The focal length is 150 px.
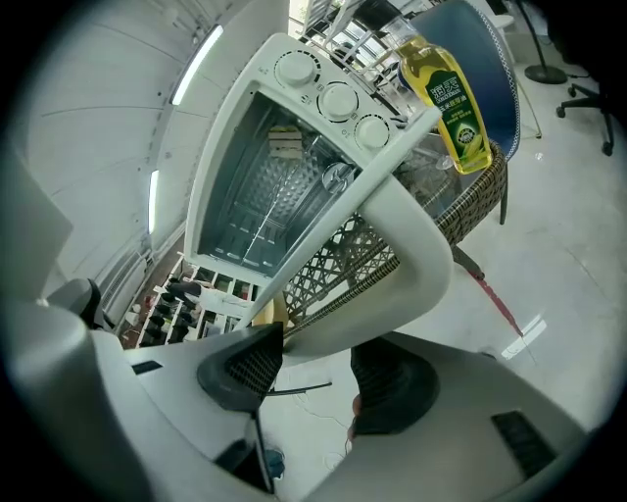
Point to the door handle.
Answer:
[398, 245]

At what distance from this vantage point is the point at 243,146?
20.2 cm

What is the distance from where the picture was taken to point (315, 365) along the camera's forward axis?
3.420 ft

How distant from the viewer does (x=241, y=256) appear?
0.346 metres

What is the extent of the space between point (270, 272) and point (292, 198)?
0.248 m

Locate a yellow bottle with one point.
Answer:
[452, 103]

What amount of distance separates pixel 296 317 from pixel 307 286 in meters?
0.079

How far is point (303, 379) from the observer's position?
1.054 meters

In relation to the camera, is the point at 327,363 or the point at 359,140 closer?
the point at 359,140

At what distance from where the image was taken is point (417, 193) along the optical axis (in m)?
0.190

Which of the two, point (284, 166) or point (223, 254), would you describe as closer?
point (223, 254)

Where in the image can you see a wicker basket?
[475,195]

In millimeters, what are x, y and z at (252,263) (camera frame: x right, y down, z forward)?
(-161, 30, 355)

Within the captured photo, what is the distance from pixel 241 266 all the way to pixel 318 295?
0.639ft

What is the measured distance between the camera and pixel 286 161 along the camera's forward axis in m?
0.384

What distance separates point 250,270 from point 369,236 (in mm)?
279

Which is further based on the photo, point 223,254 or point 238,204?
point 238,204

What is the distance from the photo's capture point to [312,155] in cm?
38.0

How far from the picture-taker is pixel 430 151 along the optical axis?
0.175 m

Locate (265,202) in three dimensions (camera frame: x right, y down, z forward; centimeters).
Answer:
(-16.6, -16.2, 46.3)
